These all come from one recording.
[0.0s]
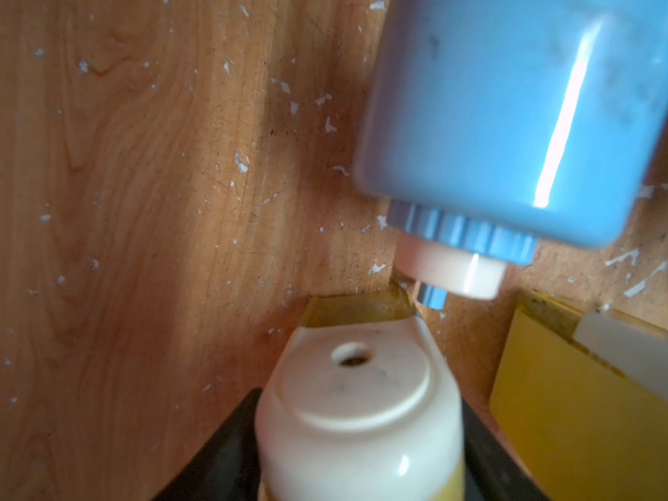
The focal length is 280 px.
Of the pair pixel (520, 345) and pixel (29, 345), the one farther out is pixel (29, 345).
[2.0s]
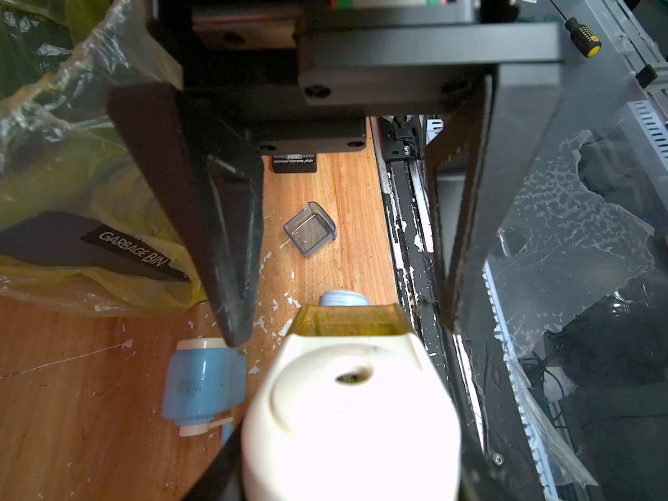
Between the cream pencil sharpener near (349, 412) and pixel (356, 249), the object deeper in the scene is pixel (356, 249).
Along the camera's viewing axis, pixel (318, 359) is 68 millimetres out.
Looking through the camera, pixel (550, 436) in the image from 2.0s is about 306 millimetres away.
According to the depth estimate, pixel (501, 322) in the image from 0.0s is 128 millimetres from the camera.
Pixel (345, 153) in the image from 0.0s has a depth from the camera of 121 millimetres.
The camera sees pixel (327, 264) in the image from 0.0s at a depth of 129 millimetres.
